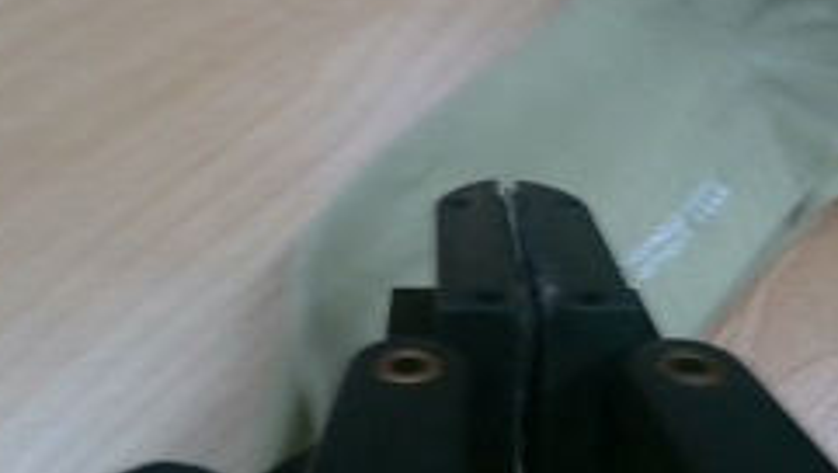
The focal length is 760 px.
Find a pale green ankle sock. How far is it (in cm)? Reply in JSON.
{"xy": [672, 137], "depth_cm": 18.6}
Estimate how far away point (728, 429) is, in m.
0.066
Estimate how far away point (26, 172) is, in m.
0.180
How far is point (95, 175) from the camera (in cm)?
18.1
